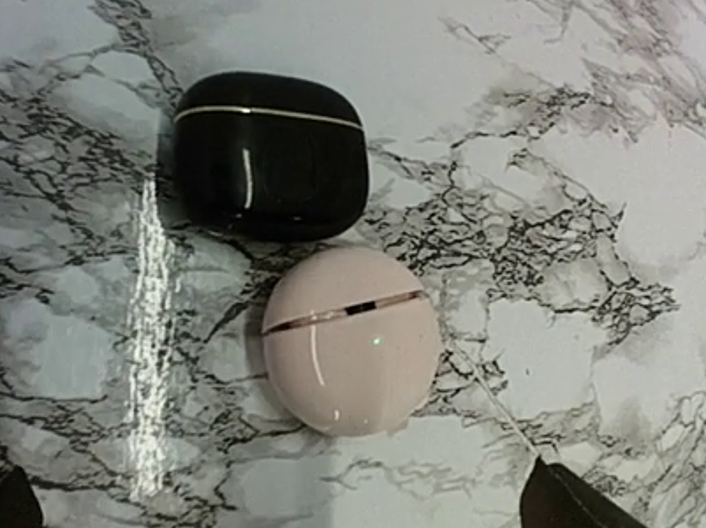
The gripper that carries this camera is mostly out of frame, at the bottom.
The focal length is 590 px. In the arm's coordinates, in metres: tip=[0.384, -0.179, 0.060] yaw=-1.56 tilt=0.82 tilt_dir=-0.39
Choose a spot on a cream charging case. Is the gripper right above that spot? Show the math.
Cream charging case: at (353, 331)
Where the gripper would land: (203, 471)
Error right in the picture ≈ 0.032 m
Error up in the picture ≈ 0.036 m
Picture right, in the arm's axes = (cos(yaw), sin(yaw)) = (cos(-1.56), sin(-1.56)) = (0.011, -1.000)
Picture up, in the arm's axes = (-sin(yaw), cos(yaw)) = (1.000, 0.011)
Move = error right × picture right + error up × picture up = 0.032 × (0.011, -1.000) + 0.036 × (1.000, 0.011) = (0.036, -0.032) m
Goal = tip + move = (0.384, -0.179) + (0.036, -0.032) = (0.420, -0.211) m
Length of the move = √(0.036² + (-0.032)²) = 0.048 m
Lined up (within 0.02 m)? 0.048 ≥ 0.02, so no
